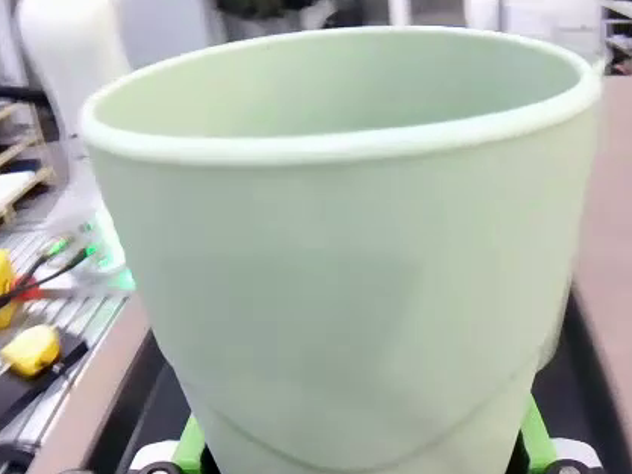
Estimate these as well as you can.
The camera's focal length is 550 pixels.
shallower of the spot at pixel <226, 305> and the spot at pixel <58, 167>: the spot at pixel <226, 305>
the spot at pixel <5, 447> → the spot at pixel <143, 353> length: 26.2 cm
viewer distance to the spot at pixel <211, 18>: 369.0 cm
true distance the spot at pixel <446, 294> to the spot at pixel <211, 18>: 402.8 cm
